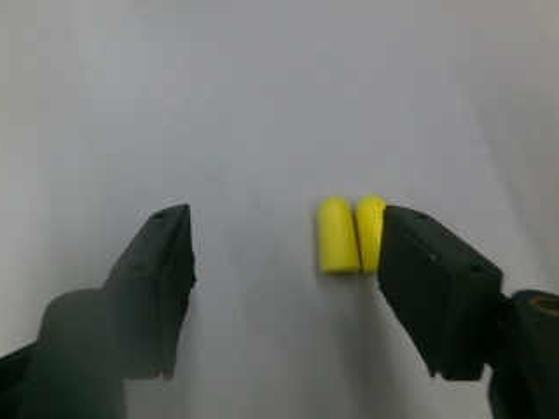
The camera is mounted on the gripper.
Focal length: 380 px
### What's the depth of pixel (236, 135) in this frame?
Roughly 14.2 cm from the viewpoint.

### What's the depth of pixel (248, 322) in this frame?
Roughly 12.5 cm from the viewpoint.

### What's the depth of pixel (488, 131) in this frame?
Roughly 14.2 cm from the viewpoint.

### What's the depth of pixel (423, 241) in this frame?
Roughly 8.1 cm from the viewpoint.

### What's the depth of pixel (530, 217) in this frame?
Roughly 13.4 cm from the viewpoint.

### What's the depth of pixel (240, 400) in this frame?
Roughly 11.9 cm from the viewpoint.

